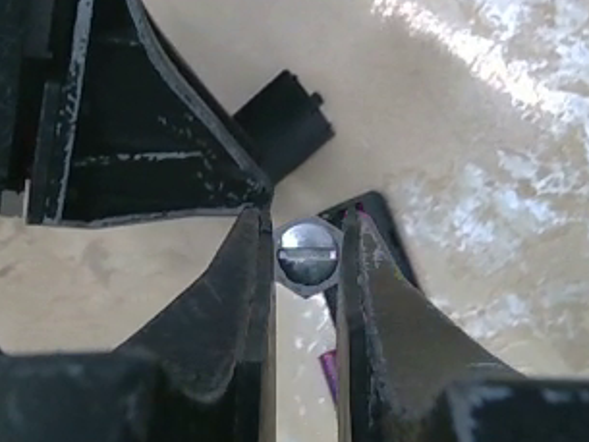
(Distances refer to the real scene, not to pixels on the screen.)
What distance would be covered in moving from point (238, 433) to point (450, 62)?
25.7 centimetres

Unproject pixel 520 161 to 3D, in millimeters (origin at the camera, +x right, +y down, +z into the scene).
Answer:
(87, -23, 291)

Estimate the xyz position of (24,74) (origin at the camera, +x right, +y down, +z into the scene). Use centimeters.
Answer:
(-7.8, -4.3, 21.8)

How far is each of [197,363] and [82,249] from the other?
1.038ft

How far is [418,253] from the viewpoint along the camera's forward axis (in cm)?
30.5

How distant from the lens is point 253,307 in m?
0.098

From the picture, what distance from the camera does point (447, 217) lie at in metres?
0.302

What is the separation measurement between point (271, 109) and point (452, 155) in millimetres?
84

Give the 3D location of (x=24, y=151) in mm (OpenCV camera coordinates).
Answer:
(-82, -21, 231)

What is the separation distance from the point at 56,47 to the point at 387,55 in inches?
5.89

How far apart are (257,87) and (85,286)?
0.129 metres

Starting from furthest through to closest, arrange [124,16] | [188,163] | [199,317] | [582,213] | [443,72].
[443,72] > [582,213] > [188,163] > [124,16] > [199,317]

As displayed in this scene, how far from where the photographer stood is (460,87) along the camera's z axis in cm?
30.4

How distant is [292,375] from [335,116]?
110 mm

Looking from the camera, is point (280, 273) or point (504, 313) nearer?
point (280, 273)

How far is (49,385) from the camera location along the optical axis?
36 mm

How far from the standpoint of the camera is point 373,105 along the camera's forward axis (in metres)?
0.321

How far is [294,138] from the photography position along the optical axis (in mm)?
328

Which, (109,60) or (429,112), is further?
(429,112)

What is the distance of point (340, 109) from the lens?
0.327m

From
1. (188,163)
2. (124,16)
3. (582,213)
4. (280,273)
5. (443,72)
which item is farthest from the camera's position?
(443,72)

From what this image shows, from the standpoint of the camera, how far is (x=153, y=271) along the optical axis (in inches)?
14.23

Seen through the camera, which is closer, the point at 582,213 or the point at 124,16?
the point at 124,16
